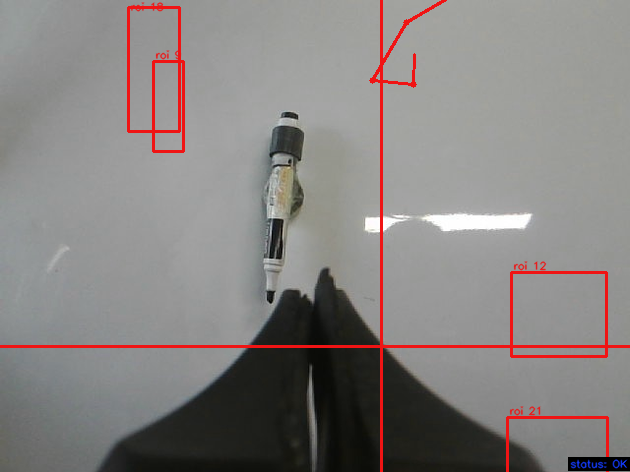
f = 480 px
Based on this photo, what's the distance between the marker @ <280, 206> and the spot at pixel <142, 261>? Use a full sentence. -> The marker @ <280, 206> and the spot at pixel <142, 261> sit about 116 mm from each other.
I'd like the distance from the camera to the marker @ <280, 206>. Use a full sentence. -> The estimated depth of the marker @ <280, 206> from the camera is 344 mm.
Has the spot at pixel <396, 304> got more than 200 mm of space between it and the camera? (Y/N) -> Y.
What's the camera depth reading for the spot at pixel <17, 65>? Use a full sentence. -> From where the picture was taken, the spot at pixel <17, 65> is about 392 mm away.
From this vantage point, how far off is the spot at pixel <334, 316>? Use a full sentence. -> As far as I can tell, the spot at pixel <334, 316> is 107 mm from the camera.
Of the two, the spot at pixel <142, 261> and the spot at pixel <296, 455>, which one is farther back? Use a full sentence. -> Of the two, the spot at pixel <142, 261> and the spot at pixel <296, 455>, the farther is the spot at pixel <142, 261>.
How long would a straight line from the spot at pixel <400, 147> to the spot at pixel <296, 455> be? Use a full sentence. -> distance from the spot at pixel <400, 147> to the spot at pixel <296, 455> is roughly 327 mm
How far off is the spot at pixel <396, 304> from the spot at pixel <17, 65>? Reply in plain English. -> Straight-line distance, the spot at pixel <17, 65> to the spot at pixel <396, 304>: 355 mm.
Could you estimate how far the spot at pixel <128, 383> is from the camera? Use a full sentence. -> In this image, the depth of the spot at pixel <128, 383> is roughly 356 mm.
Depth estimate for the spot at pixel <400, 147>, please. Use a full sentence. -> The z-distance from the camera to the spot at pixel <400, 147> is 371 mm.
